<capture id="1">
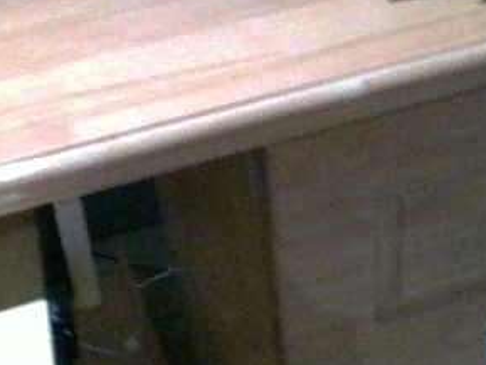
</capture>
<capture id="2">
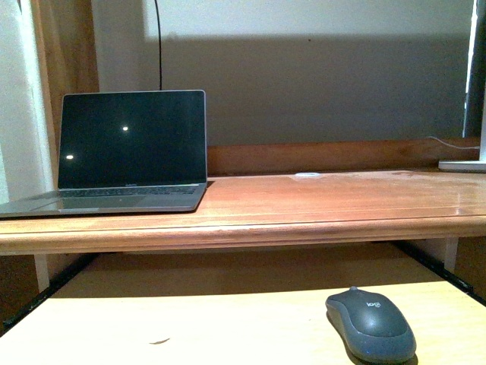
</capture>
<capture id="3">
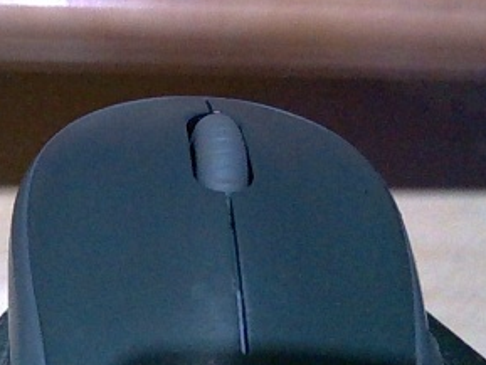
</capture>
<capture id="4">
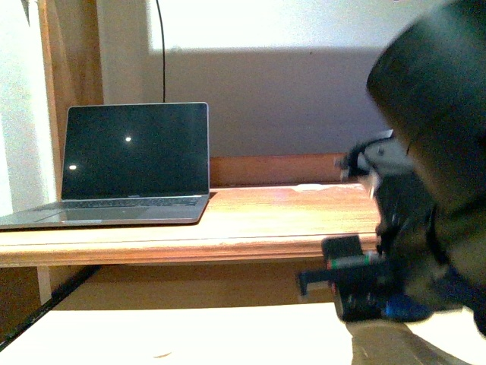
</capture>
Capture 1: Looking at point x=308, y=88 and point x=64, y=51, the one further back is point x=64, y=51.
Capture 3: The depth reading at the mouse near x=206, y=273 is 8.1 cm.
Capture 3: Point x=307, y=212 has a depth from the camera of 9.1 cm.
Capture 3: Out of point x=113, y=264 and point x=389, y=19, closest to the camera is point x=113, y=264.
